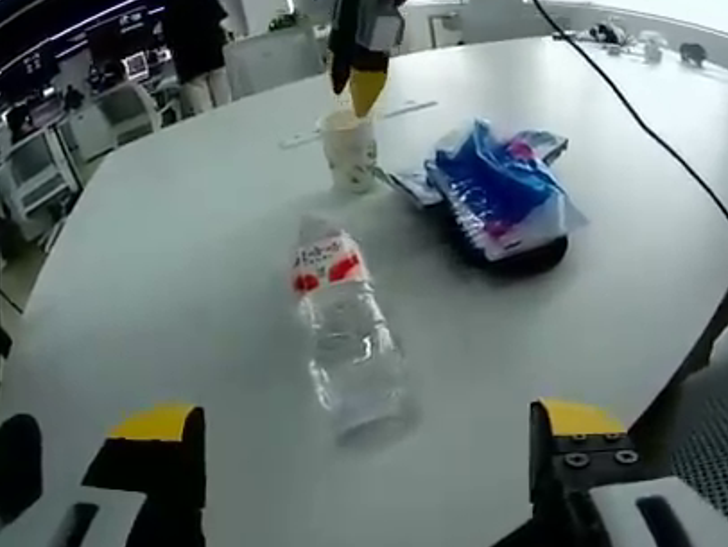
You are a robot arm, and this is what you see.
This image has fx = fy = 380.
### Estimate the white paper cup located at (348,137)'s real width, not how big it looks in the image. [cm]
5.3 centimeters

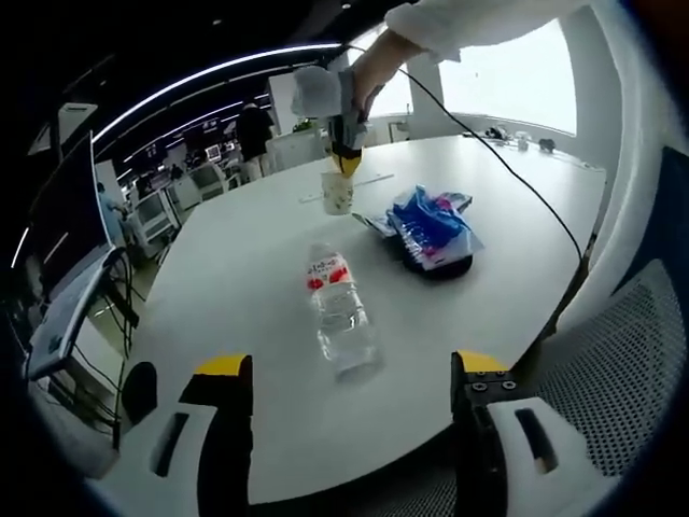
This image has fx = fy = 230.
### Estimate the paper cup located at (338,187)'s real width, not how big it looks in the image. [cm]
5.3 centimeters

